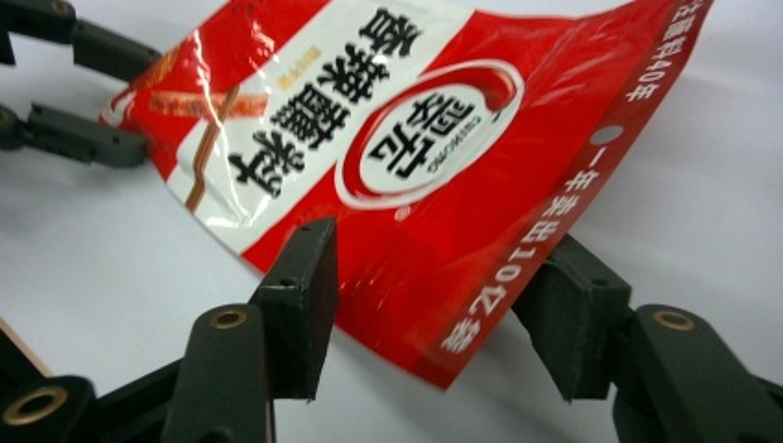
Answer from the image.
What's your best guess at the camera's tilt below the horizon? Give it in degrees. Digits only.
60
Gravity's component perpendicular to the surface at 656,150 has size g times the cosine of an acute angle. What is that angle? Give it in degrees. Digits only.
0
